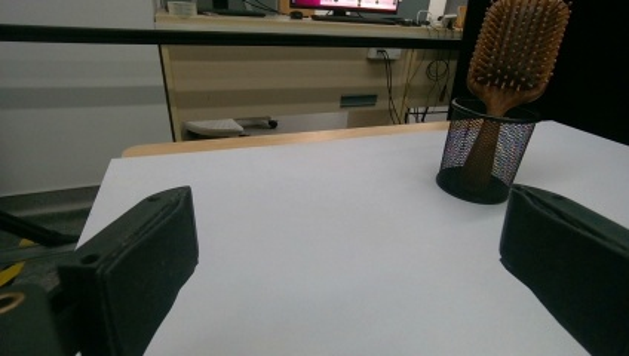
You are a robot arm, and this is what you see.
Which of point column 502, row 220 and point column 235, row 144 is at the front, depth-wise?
point column 502, row 220

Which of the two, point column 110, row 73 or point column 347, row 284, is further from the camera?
point column 110, row 73

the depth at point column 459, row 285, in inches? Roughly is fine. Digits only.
10

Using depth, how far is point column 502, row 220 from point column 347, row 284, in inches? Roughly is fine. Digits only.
8

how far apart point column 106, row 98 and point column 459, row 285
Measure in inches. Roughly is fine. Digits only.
54

